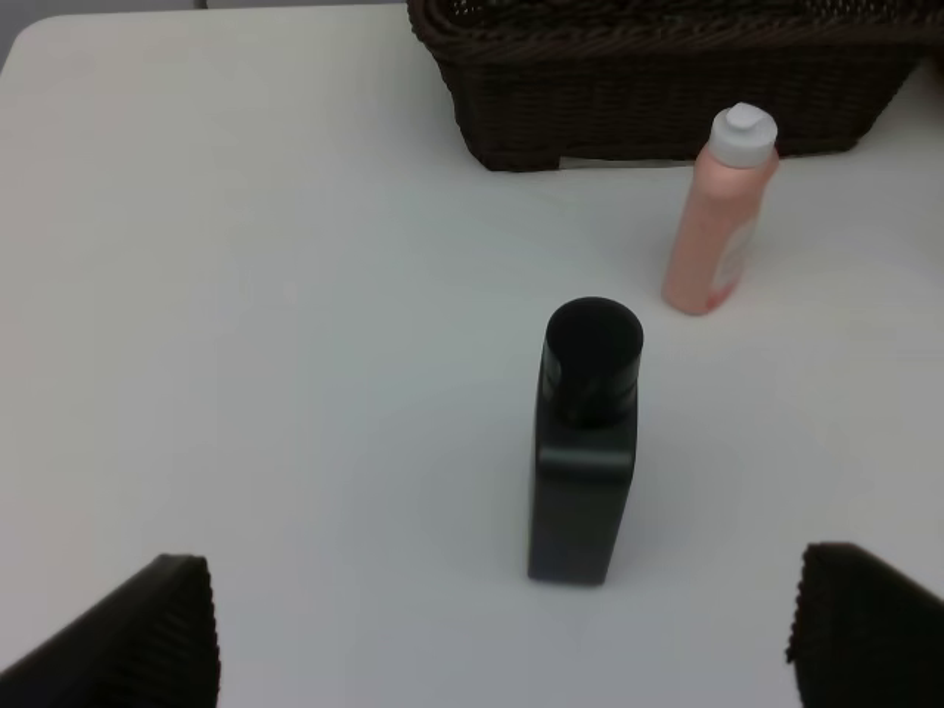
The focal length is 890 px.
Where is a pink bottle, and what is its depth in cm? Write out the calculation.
Position in the image: (720, 214)
Opposite edges: (686, 198), (755, 221)
Size in pixels = sqrt((755 - 686)^2 + (221 - 198)^2) = 73 px
Physical size ≈ 3.3 cm
Depth = focal length * physical size / size in pixels = 890 * 3.3 / 73 = 40.2 cm
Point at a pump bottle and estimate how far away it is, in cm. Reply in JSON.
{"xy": [586, 457], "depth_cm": 29.3}
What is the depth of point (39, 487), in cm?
40.3
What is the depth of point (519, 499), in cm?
40.3
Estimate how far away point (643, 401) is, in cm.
43.7
